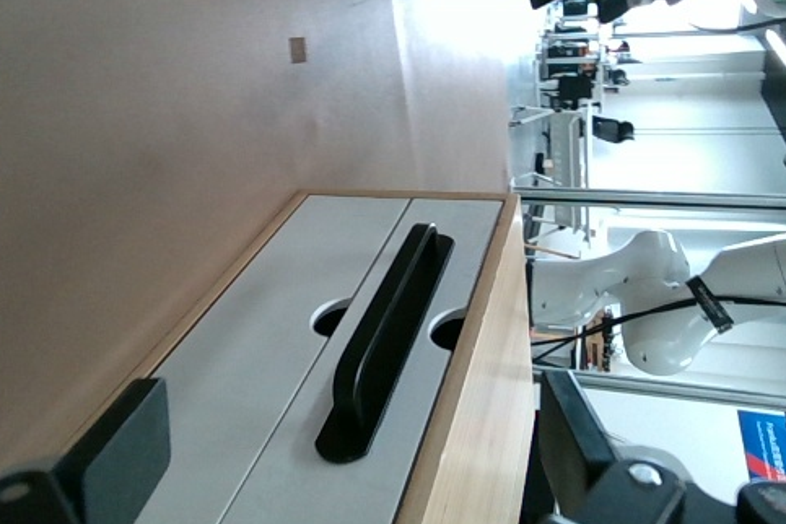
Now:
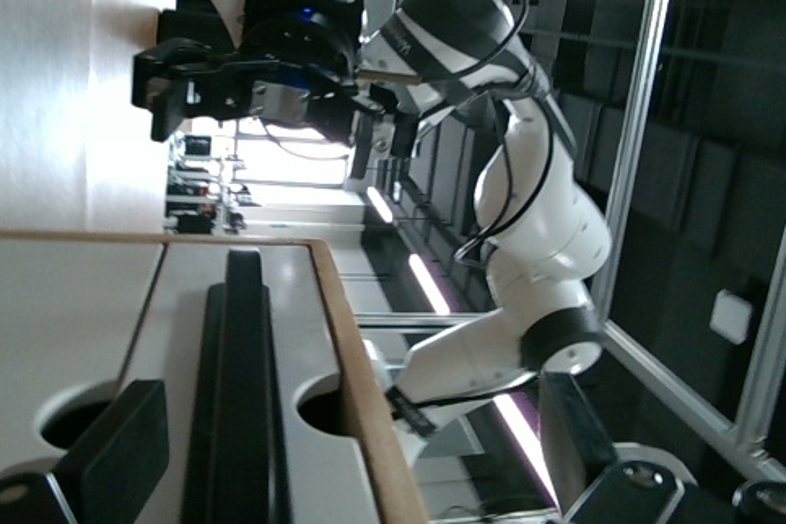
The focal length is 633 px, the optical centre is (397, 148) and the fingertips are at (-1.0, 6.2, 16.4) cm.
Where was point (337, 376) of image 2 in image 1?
[466, 309]
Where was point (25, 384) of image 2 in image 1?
[313, 296]
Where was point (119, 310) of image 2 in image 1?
[368, 251]
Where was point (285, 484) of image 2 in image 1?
[400, 369]
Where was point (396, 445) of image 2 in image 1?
[469, 359]
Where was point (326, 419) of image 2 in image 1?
[453, 335]
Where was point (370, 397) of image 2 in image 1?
[472, 327]
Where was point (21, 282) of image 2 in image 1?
[326, 230]
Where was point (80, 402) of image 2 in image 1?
[330, 310]
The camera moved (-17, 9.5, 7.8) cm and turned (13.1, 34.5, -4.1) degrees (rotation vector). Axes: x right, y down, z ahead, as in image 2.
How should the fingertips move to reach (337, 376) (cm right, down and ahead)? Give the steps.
Match in image 1: (466, 309)
Lens distortion: small
With the camera's turn undone = (466, 309) rotated by (-13.1, -34.5, 4.1) degrees = (18, 507)
Disparity in x = 18 - 337 = -319 px
Pixels from centre = 18 - 397 = -379 px
Depth = (focal length * move right - pixels from centre * move ahead) / disparity = (633 * (-17) - (-379) * 7.8) / (-319) = (-10761 - (-2956.2)) / (-319) = -7804.8 / (-319) = 24.5 cm
Right of the camera = (x - centre x) * depth / focal length = (337 - 397) * 24.5 / 633 = -2.3 cm
Down from the camera = (y - centre y) * depth / focal length = (376 - 148) * 24.5 / 633 = 8.8 cm
From the fingertips = (right, down, depth) - fingertips = (-2.3, 8.8, 24.5) - (-1.0, 6.2, 16.4) = (-1.3, 2.6, 8.1) cm
Between the fingers? no
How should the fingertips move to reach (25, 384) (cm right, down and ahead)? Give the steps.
Match in image 1: (313, 296)
Lens distortion: small
With the camera's turn undone = (313, 296) rotated by (-13.1, -34.5, 4.1) degrees = (-242, 527)
Disparity in x = -242 - 25 = -267 px
Pixels from centre = -242 - 397 = -639 px
Depth = (focal length * move right - pixels from centre * move ahead) / disparity = (633 * (-17) - (-639) * 7.8) / (-267) = (-10761 - (-4984.2)) / (-267) = -5776.8 / (-267) = 21.6 cm
Right of the camera: about -12.9 cm
Down from the camera: about 8.1 cm
From the fingertips = (right, down, depth) - fingertips = (-12.9, 8.1, 21.6) - (-1.0, 6.2, 16.4) = (-11.9, 1.9, 5.2) cm
Between the fingers? no
